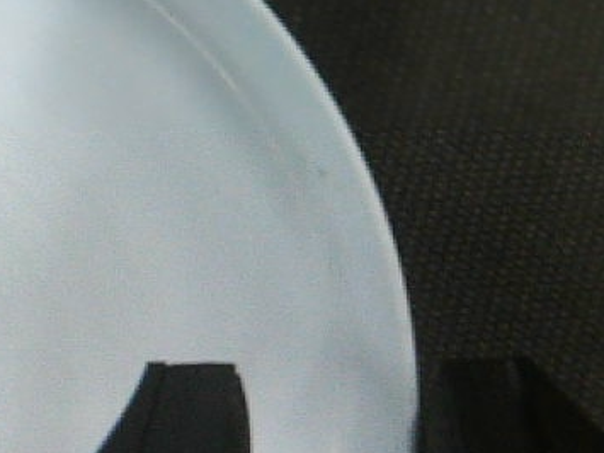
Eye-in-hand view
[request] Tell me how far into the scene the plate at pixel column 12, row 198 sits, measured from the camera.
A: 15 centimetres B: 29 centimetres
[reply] A
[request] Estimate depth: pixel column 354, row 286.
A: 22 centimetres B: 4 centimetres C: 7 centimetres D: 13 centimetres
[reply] D
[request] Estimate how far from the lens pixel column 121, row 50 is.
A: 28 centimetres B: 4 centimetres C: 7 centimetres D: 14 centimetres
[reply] D
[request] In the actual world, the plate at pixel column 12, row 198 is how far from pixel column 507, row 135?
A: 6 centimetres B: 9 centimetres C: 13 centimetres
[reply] B
